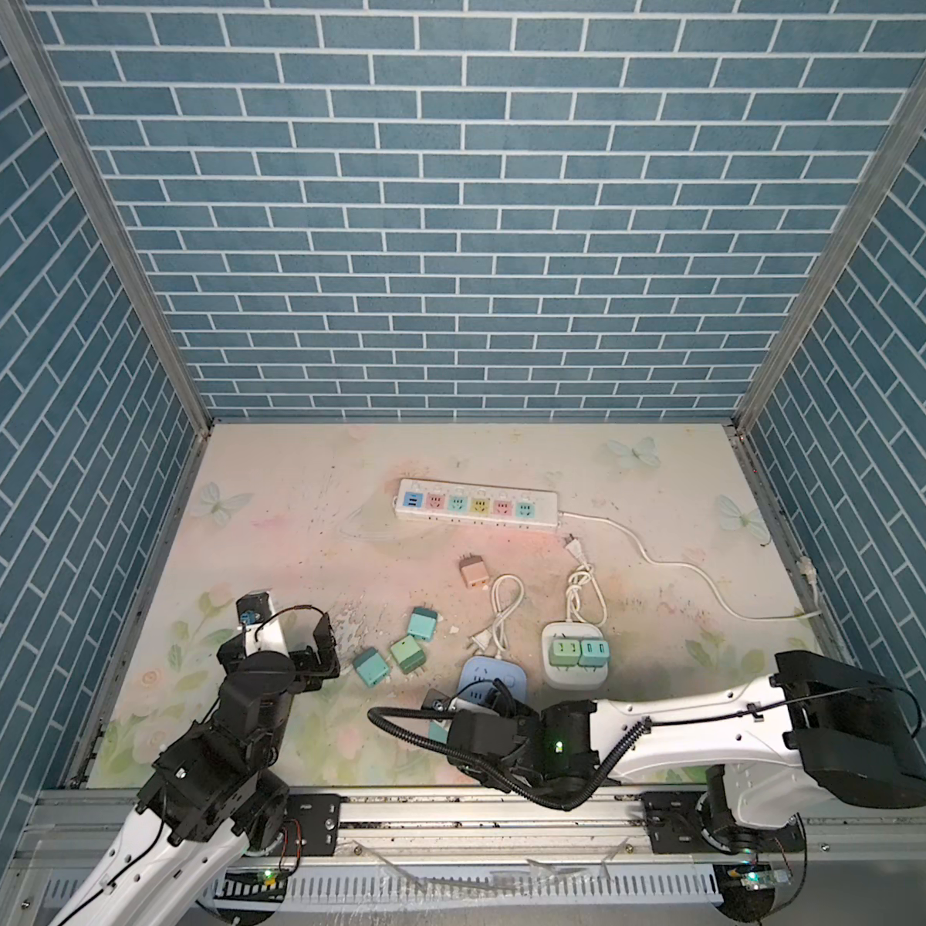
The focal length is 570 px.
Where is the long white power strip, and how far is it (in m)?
(415, 500), 1.065 m
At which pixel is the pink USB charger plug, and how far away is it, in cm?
(474, 569), 98.5 cm
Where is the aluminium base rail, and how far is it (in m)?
(416, 853), 0.741 m
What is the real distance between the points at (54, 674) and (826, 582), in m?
1.26
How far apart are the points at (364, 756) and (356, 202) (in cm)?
84.1
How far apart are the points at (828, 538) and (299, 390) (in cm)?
105.3
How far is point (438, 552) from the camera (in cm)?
103.2
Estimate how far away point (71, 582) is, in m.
0.84
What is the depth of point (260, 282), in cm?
101.6
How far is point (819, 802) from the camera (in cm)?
53.0
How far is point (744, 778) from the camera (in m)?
0.62
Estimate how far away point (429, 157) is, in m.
0.85
